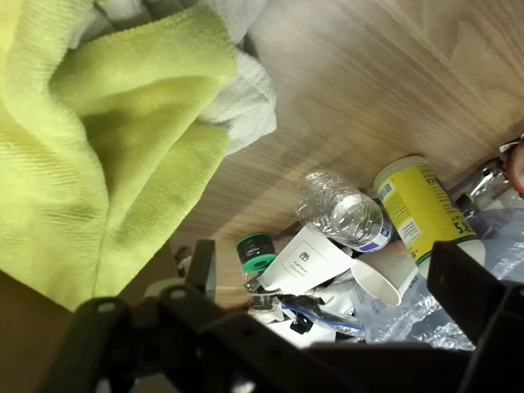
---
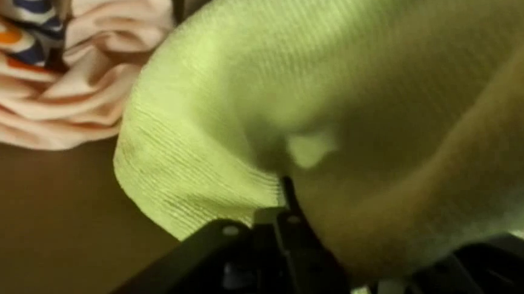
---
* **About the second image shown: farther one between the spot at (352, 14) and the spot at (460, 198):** The spot at (352, 14).
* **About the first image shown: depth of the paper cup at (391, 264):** 22.8 inches.
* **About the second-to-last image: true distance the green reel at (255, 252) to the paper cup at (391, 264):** 8.5 inches.
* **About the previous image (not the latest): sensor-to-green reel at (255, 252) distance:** 19.1 inches.
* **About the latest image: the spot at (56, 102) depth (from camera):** 7.3 inches.
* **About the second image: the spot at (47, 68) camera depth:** 7.1 inches.
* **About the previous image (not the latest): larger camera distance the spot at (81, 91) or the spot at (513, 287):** The spot at (81, 91).
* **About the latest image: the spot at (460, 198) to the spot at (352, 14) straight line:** 2.7 inches.
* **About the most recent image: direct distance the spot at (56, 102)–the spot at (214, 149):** 2.8 inches.
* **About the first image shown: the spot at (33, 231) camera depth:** 7.6 inches.
